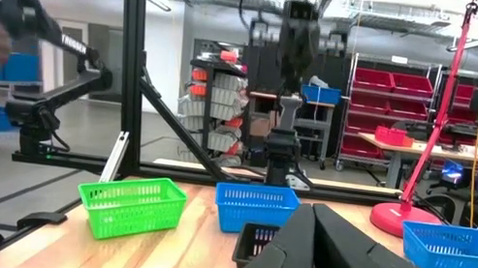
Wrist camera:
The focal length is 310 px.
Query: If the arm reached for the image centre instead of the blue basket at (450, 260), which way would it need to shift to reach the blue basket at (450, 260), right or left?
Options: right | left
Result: right
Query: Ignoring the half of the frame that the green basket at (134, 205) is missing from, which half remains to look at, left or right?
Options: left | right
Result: left
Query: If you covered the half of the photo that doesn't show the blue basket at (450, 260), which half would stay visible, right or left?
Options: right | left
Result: right
